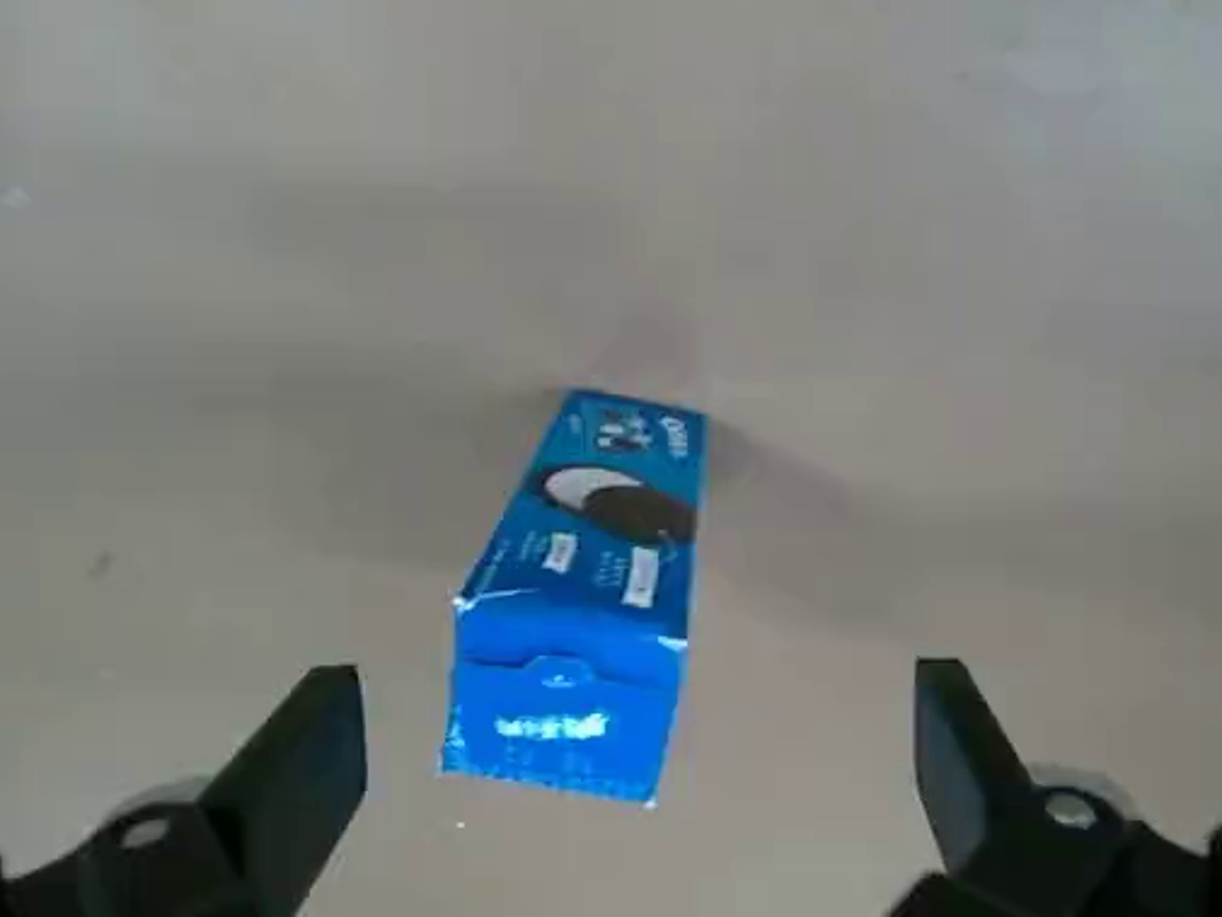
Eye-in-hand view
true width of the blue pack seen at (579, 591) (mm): 60
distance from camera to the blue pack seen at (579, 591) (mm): 250
